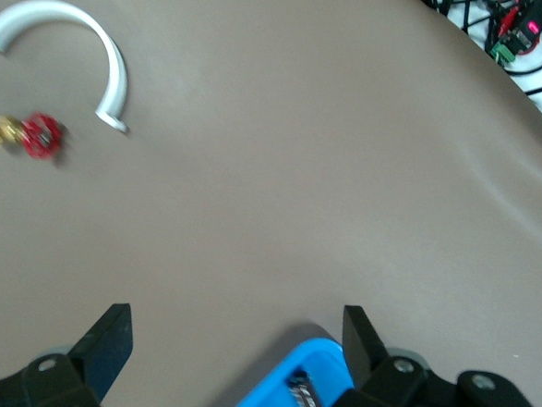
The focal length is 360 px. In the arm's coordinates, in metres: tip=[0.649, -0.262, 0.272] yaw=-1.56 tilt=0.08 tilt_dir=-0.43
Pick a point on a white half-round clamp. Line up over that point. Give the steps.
White half-round clamp: at (21, 16)
Going straight down, the gripper lands at: (244, 236)
Error right in the image ≈ -0.251 m
Error up in the image ≈ 0.262 m
Image right, in the arm's axes = (cos(yaw), sin(yaw)) = (cos(-1.56), sin(-1.56)) = (0.011, -1.000)
Image up, in the arm's axes = (-sin(yaw), cos(yaw)) = (1.000, 0.011)
Move = error right * image right + error up * image up = -0.251 * (0.011, -1.000) + 0.262 * (1.000, 0.011) = (0.259, 0.254) m
Target = tip + move = (0.649, -0.262) + (0.259, 0.254) = (0.908, -0.008) m
Length of the move = sqrt(0.259^2 + 0.254^2) = 0.363 m
Lined up before the move (within 0.02 m)? 0.363 >= 0.02, so no
